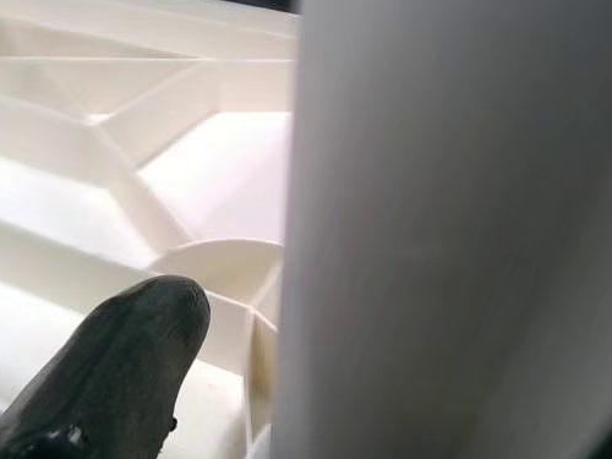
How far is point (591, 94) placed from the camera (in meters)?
0.08

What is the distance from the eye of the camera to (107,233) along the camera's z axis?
0.636 feet

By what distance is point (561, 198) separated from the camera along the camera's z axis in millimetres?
83

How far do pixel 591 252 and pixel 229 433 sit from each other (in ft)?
0.26

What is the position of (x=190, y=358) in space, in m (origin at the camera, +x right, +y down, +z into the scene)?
(-0.020, 0.022, 0.086)

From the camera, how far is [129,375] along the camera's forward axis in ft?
0.21

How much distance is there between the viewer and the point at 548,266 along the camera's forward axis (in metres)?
0.09

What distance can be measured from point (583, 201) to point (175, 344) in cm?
7.1

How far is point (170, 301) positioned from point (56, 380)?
0.02m

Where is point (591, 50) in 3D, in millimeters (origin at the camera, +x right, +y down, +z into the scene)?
(43, -27, 76)

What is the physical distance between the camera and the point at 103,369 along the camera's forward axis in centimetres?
6.2

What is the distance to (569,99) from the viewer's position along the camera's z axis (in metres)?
0.08

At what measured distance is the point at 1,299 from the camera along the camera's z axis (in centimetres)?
16.4

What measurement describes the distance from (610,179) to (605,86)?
0.01 meters

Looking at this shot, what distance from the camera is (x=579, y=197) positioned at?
0.271 feet

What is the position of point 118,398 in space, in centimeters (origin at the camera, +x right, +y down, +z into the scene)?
(-2.3, 2.1, 6.1)
